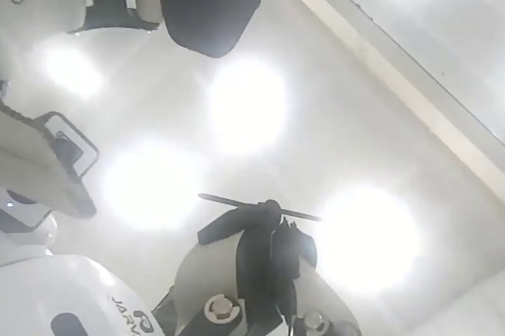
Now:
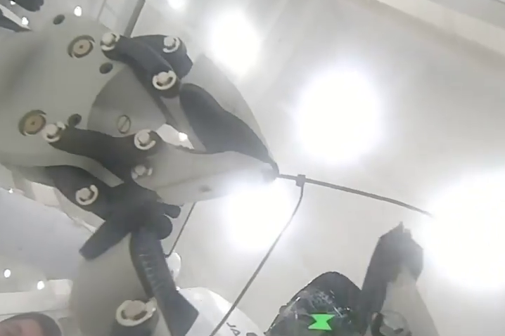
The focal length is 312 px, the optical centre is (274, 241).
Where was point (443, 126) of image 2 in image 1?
[340, 141]
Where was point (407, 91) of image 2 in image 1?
[317, 100]
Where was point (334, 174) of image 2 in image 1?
[239, 161]
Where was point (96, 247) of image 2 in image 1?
moved
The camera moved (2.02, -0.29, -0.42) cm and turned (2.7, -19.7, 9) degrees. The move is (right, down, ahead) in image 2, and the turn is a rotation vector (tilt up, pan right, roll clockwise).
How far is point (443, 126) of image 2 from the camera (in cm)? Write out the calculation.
Same point in image 1: (340, 141)
Lens distortion: small
Corrected for the turn = (340, 141) rotated by (-2.7, 19.7, -9) degrees = (445, 125)
Shift in x = 445 − 443 = 2 px, too small to triangulate
Depth ≈ 246.7 cm
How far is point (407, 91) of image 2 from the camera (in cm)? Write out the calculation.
Same point in image 1: (317, 100)
Lens distortion: small
Corrected for the turn = (317, 100) rotated by (-2.7, 19.7, -9) degrees = (409, 90)
Shift in x = 409 − 407 = 2 px, too small to triangulate
Depth ≈ 262.9 cm
